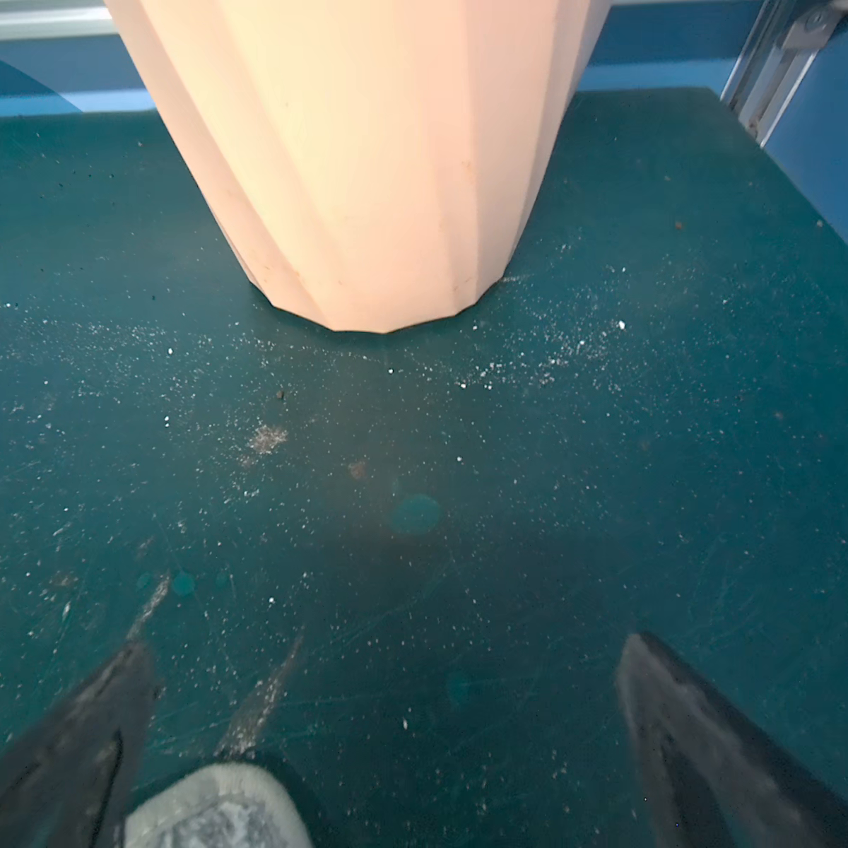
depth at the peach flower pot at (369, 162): 15.3 cm.
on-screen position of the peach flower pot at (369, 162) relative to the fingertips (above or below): Above.
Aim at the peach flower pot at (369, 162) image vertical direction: Up.
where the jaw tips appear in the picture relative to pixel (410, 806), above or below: Above.
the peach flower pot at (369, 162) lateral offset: Left: 0.3 cm.
